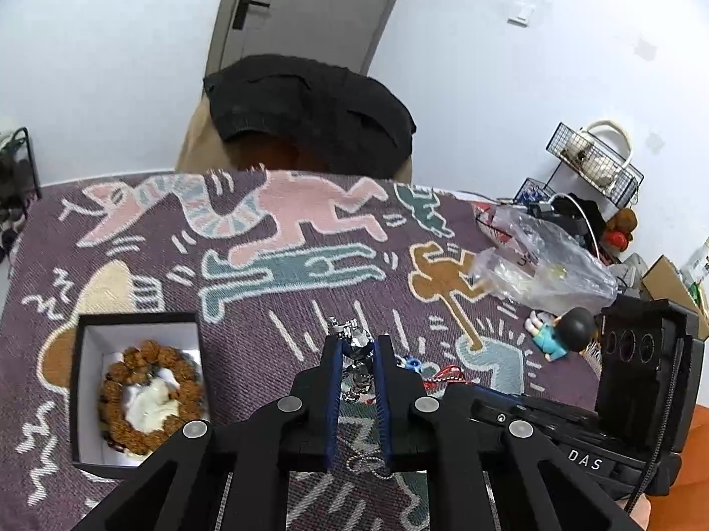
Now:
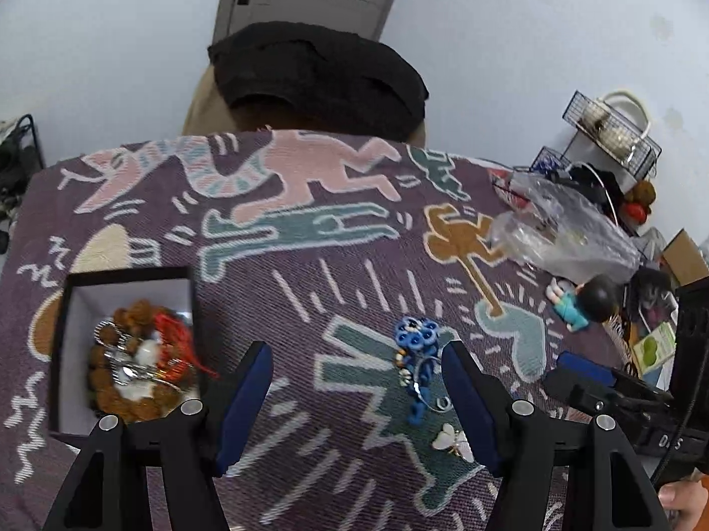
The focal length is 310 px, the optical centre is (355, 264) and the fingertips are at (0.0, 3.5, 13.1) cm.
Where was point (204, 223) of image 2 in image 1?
[203, 263]
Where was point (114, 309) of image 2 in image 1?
[124, 347]
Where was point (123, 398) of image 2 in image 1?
[135, 430]
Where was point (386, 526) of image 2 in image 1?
out of view
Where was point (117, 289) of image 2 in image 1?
[127, 330]
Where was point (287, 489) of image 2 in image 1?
[287, 509]
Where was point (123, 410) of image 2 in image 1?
[135, 442]
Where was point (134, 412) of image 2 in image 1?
[145, 443]
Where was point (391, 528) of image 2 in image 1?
out of view
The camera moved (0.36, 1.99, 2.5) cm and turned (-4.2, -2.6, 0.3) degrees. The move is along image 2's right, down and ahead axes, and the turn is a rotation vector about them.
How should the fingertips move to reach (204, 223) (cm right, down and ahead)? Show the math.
Match in image 1: (203, 263)
Lens distortion: too large to triangulate
Estimated depth ≈ 29.1 cm
Right of the camera ≈ -15.6 cm
Down from the camera ≈ -4.3 cm
Offset = (right, down, depth) − fingertips = (-15.6, -4.3, 29.1) − (0.0, 3.5, 13.1) = (-15.6, -7.8, 16.0) cm
Is that point where the fingertips would close? no
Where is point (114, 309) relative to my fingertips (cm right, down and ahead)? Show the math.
Match in image 1: (124, 347)
Lens distortion: noticeable, but triangulation still works here
With the camera's turn undone = (124, 347) rotated by (4.2, 2.6, -0.3) degrees = (149, 322)
Shift in x = 149 − 114 = 35 px
Pixels from centre = 149 − 355 = -206 px
Depth = (focal length × move right − pixels from centre × move ahead) ÷ shift = (310 × 0.36 − (-206) × 2.5) ÷ 35 = (111.6 − (-515)) ÷ 35 = 626.6 ÷ 35 = 17.9 cm
Right of the camera ≈ -18.2 cm
Down from the camera ≈ 3.3 cm
Offset = (right, down, depth) − fingertips = (-18.2, 3.3, 17.9) − (0.0, 3.5, 13.1) = (-18.2, -0.2, 4.8) cm
Is that point where the fingertips would close? no
